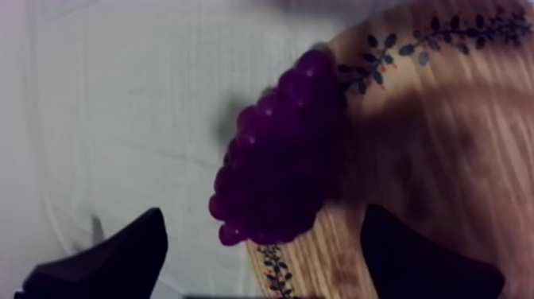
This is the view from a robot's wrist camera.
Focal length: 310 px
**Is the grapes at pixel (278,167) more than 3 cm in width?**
Yes

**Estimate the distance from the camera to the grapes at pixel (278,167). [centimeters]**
About 15 cm

